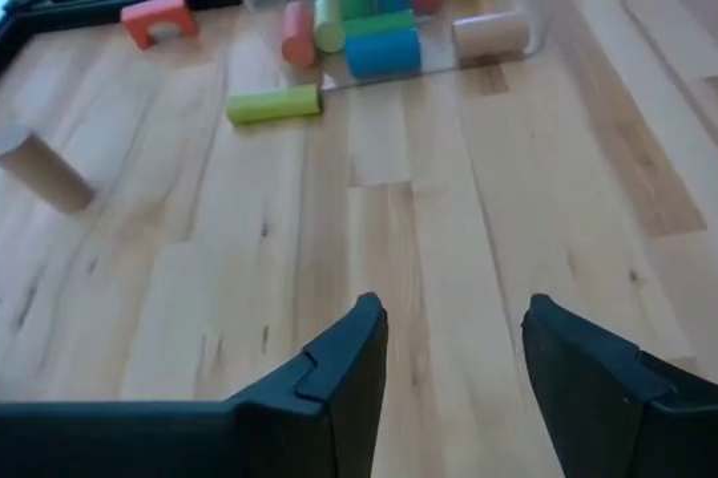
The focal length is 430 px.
lens-to-blue block at [384, 53] distance (mm) = 353
length of the blue block at [384, 53] (mm) = 60
measured distance the blue block at [384, 53] to the tan cylinder at [17, 150] (mm) = 264
